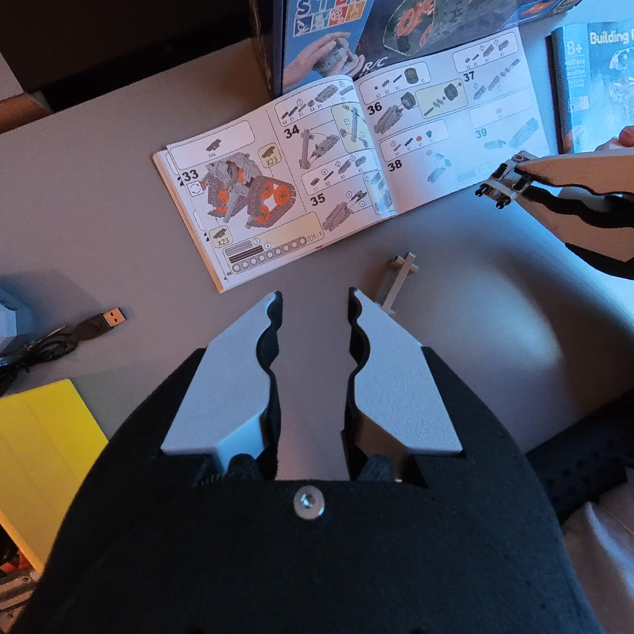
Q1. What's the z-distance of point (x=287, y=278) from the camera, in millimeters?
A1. 252mm

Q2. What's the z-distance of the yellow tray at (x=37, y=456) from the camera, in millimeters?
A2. 172mm

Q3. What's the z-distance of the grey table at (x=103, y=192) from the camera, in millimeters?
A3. 221mm

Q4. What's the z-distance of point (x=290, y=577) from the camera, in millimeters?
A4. 42mm

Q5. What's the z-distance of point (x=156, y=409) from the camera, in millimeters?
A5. 73mm

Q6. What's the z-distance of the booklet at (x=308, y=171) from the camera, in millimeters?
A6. 231mm

